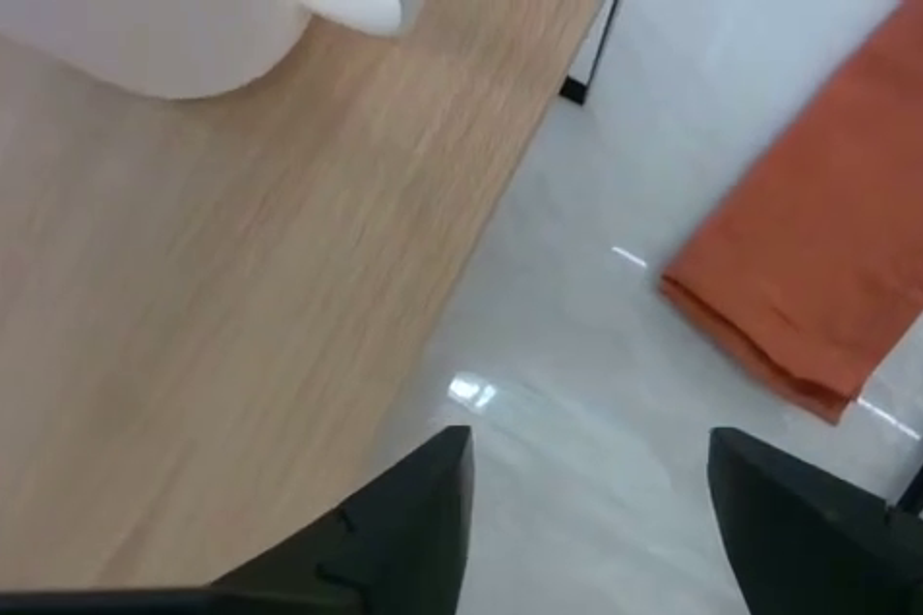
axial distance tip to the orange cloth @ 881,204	240 millimeters
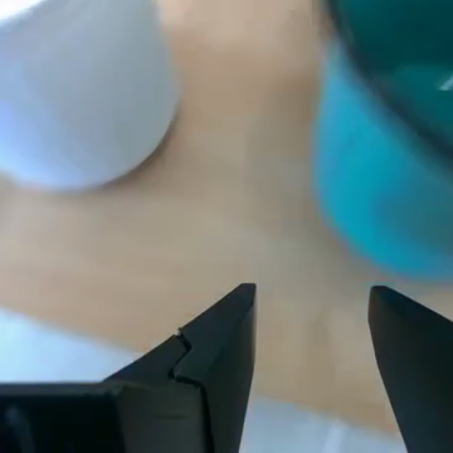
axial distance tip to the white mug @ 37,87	13 millimeters
